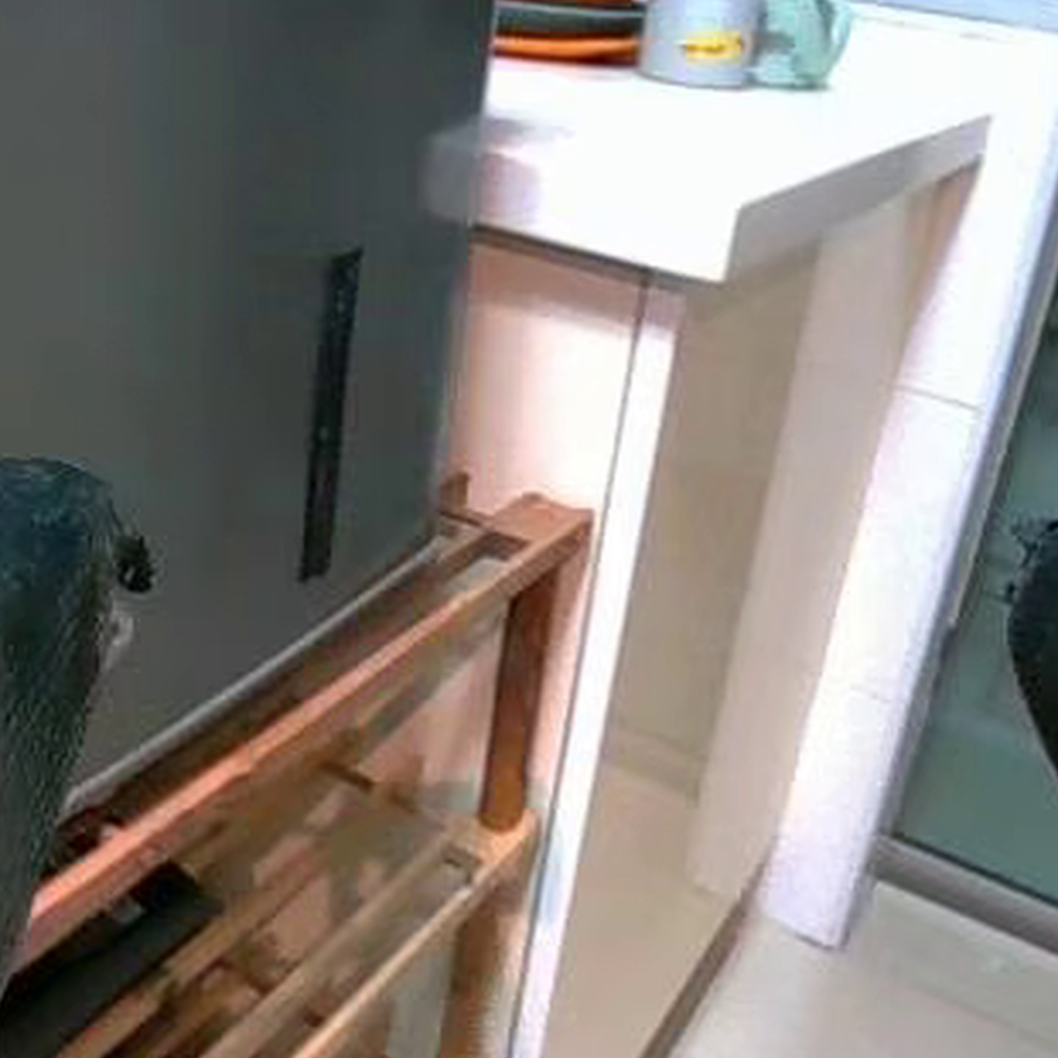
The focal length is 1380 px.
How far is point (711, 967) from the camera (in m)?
1.210
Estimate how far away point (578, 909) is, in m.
0.756
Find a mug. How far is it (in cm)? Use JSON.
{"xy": [803, 8], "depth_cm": 96.0}
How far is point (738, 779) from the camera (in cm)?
100.8
